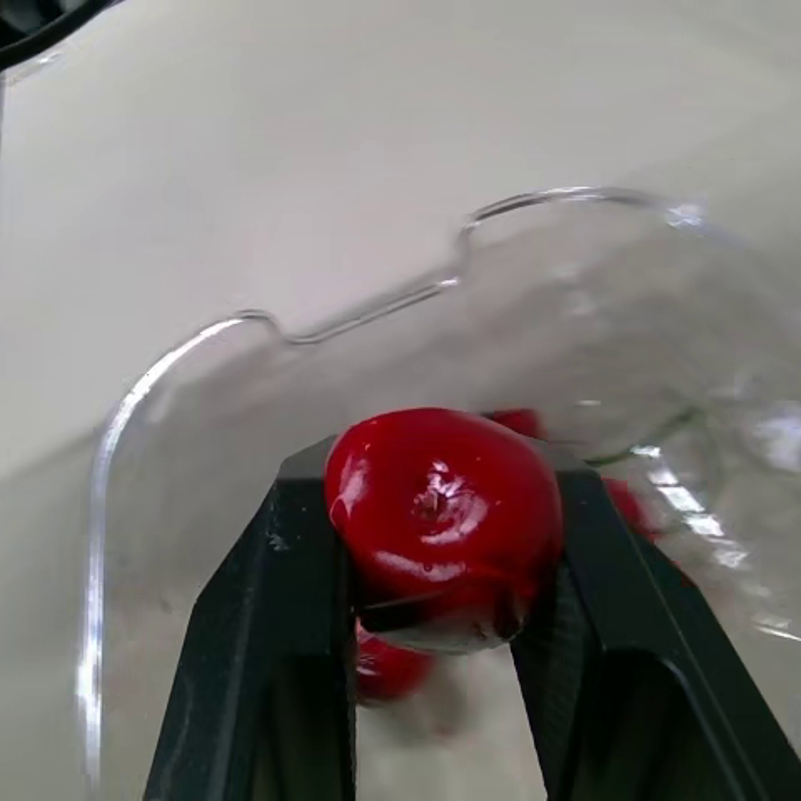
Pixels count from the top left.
The real-world width of the red cherry at pixel x=444, y=501 is close to 0.9 inches.
The red cherry at pixel x=444, y=501 is at a depth of 2.6 inches.
